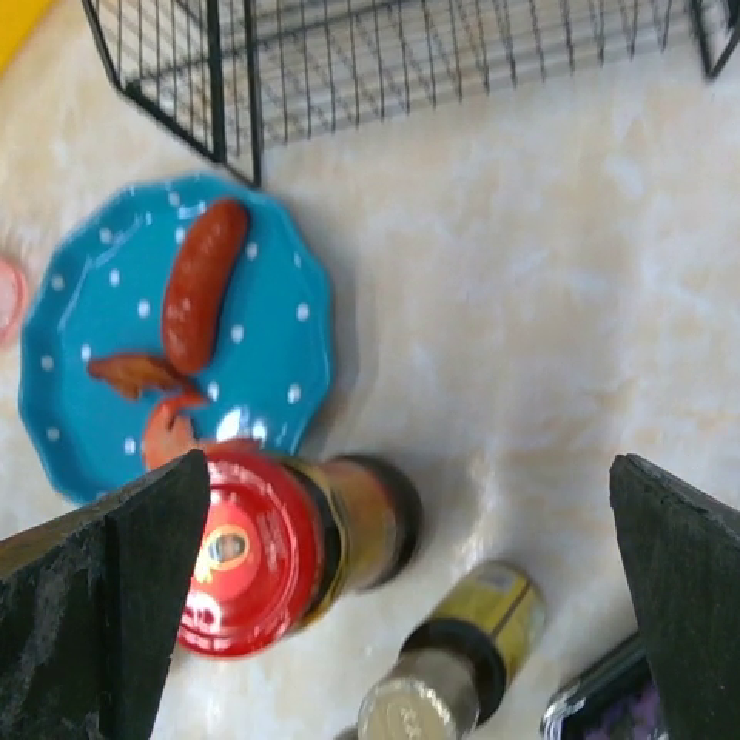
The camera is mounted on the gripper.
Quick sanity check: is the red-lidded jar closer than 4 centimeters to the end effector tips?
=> no
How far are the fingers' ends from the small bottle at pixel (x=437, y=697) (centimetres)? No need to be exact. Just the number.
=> 7
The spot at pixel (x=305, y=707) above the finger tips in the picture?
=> no
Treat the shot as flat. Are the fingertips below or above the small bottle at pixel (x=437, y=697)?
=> above
